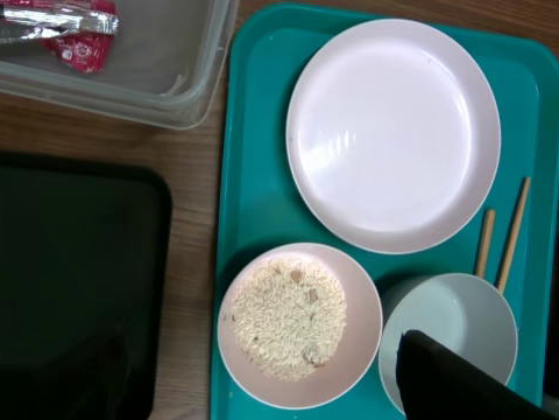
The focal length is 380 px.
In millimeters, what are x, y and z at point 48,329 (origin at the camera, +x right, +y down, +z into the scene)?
(-172, 89, 272)

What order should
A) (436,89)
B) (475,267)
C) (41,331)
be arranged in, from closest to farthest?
(41,331) < (436,89) < (475,267)

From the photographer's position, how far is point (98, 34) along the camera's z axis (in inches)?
9.87

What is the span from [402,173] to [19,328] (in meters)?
0.322

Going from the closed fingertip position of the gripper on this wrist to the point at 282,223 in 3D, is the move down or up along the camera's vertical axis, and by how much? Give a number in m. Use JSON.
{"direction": "up", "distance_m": 0.023}

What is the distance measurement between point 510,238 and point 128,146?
1.118ft

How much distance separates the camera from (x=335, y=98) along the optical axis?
306 mm

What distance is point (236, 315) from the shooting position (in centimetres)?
29.4

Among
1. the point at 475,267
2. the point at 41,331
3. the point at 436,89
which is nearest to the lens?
the point at 41,331

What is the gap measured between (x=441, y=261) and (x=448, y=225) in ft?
0.118

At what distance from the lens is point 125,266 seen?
0.283 m

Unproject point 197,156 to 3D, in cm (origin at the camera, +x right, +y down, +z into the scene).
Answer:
(-6.5, -4.2, 29.4)

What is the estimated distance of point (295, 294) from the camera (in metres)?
0.299

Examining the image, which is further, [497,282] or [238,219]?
[497,282]

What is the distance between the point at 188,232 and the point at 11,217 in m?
0.127

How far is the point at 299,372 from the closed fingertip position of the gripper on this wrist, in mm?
220

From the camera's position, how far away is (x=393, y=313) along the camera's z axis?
0.279 m

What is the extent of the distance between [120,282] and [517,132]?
0.368 m

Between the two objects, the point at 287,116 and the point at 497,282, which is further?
the point at 497,282

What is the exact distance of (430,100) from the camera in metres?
0.323

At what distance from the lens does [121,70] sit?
276mm

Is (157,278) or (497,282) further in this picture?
(497,282)

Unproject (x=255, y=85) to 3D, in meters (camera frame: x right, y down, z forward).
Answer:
(-0.019, -0.098, 0.299)

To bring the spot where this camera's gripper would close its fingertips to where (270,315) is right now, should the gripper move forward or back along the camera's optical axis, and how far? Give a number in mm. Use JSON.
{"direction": "forward", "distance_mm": 198}

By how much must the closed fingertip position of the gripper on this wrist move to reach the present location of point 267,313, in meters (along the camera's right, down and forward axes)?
(-0.005, 0.046, 0.198)

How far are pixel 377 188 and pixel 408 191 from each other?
28 millimetres

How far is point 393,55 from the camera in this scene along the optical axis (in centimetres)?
30.8
